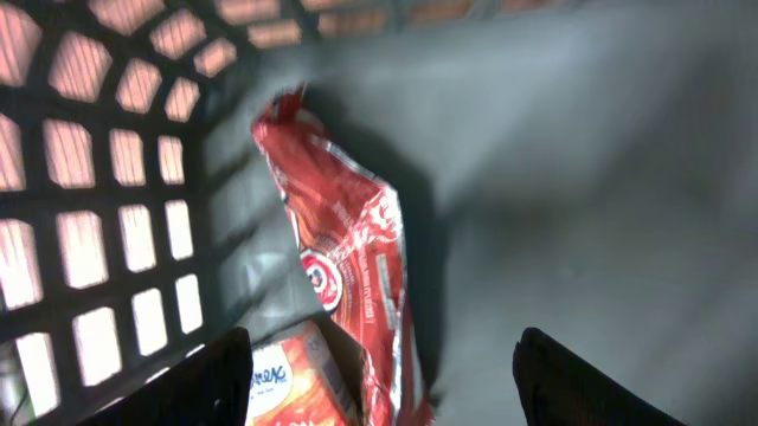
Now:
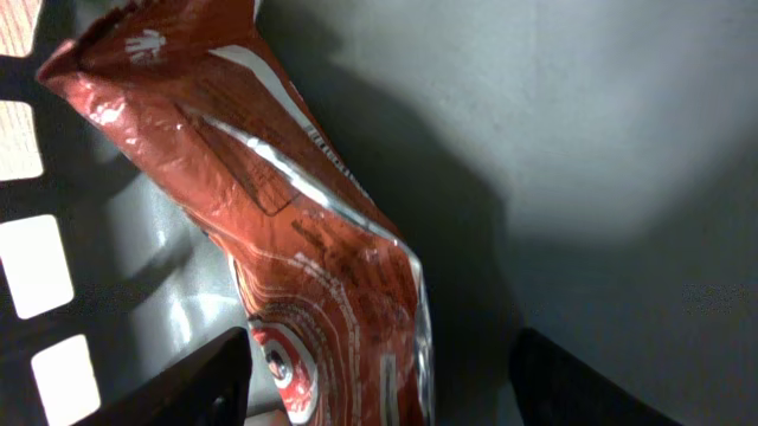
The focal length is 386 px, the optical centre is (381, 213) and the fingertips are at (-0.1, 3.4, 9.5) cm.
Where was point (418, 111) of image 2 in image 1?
[384, 140]
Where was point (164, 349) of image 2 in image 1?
[235, 294]
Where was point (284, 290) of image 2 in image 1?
[327, 227]
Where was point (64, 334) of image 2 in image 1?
[187, 271]
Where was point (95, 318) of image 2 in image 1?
[200, 267]
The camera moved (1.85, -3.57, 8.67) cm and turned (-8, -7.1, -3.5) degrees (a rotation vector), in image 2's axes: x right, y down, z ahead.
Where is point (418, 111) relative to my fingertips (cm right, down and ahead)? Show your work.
Match in image 1: (384, 140)
Lens distortion: small
With the camera's turn undone = (384, 140) rotated by (8, 7.1, 3.5) degrees = (440, 83)
Parallax in y = 83 - 111 = -28 px
Pixels from centre = 83 - 213 = -130 px
Depth = (focal length * move down - pixels from centre * move ahead) / parallax = (386 * (-3.57) - (-130) * 8.67) / (-28) = (-1378.02 - (-1127.1)) / (-28) = -250.92 / (-28) = 9.0 cm
Right of the camera = (x - centre x) * depth / focal length = (418 - 381) * 9.0 / 386 = 0.9 cm
Down from the camera = (y - centre y) * depth / focal length = (111 - 213) * 9.0 / 386 = -2.4 cm
Offset = (right, down, depth) - fingertips = (0.9, -2.4, 9.0) - (-0.1, 3.4, 9.5) = (1.0, -5.8, -0.5) cm
Between the fingers? no
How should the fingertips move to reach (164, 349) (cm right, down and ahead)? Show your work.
Match in image 1: (235, 294)
Lens distortion: small
With the camera's turn undone = (235, 294) rotated by (8, 7.1, 3.5) degrees = (287, 230)
Parallax in x = 287 - 164 = 123 px
Pixels from centre = 287 - 381 = -94 px
Depth = (focal length * move right - pixels from centre * move ahead) / parallax = (386 * 1.85 - (-94) * 8.67) / 123 = (714.1 - (-814.98)) / 123 = 1529.08 / 123 = 12.4 cm
Right of the camera = (x - centre x) * depth / focal length = (164 - 381) * 12.4 / 386 = -7.0 cm
Down from the camera = (y - centre y) * depth / focal length = (349 - 213) * 12.4 / 386 = 4.4 cm
Offset = (right, down, depth) - fingertips = (-7.0, 4.4, 12.4) - (-0.1, 3.4, 9.5) = (-6.9, 1.0, 2.9) cm
Between the fingers? no
